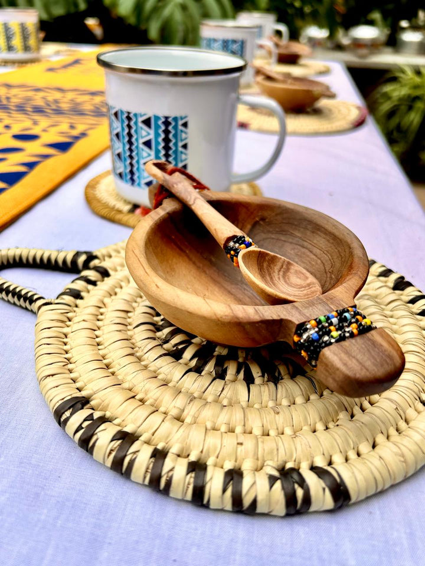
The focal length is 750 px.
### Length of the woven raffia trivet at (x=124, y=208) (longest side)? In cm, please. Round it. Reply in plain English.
I'd guess 12 cm.

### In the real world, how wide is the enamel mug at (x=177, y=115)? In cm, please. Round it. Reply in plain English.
10 cm, roughly.

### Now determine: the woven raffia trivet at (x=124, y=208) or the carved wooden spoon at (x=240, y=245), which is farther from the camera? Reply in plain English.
It's the woven raffia trivet.

